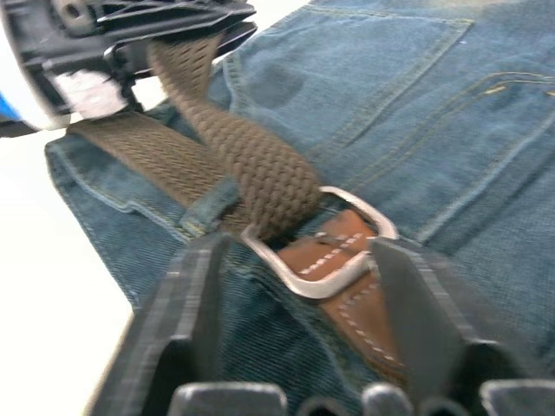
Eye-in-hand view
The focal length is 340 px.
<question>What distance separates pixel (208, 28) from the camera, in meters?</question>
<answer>0.164 meters</answer>
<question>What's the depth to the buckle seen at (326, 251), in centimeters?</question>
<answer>11.7 centimeters</answer>
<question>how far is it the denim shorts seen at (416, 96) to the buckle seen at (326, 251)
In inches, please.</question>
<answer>4.7 inches</answer>
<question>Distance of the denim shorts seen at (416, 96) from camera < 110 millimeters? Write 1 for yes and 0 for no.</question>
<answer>0</answer>
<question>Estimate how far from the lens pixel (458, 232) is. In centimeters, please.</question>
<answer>11.9 centimeters</answer>
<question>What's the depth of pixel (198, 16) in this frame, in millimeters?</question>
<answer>162 millimeters</answer>
